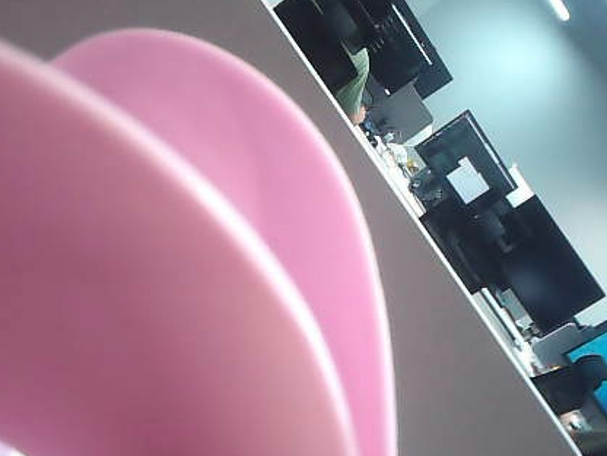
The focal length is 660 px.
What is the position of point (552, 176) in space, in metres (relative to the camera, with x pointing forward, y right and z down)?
(4.512, 1.721, -0.359)

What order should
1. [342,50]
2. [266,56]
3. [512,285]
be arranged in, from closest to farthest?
[266,56], [342,50], [512,285]

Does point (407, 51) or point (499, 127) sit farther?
point (499, 127)

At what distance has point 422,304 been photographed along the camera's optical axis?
598mm

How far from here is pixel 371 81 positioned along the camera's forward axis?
333.7cm

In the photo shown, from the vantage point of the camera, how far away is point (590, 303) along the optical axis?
3.156 meters

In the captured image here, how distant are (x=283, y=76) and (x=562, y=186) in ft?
14.158

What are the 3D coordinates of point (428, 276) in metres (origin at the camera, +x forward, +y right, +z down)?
(0.588, 0.112, 0.044)

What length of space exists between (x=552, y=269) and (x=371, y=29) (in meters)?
1.439

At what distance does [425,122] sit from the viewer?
3.395 m

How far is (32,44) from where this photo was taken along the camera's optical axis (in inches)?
23.31

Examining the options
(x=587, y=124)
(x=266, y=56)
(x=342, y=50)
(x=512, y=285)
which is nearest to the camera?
(x=266, y=56)

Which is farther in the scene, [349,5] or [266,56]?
[349,5]

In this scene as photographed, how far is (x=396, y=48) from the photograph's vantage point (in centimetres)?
325.2

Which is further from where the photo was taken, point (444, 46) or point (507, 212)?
point (444, 46)

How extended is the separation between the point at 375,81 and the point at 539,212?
1.032 meters

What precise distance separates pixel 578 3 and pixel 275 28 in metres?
4.828

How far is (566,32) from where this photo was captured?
15.500ft

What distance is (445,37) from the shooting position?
499.0 cm

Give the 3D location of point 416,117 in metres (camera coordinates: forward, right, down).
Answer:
(3.391, 0.581, -0.566)

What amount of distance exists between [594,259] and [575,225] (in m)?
0.258

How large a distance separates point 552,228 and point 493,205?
0.962 feet

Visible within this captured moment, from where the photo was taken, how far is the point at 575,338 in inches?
133.71
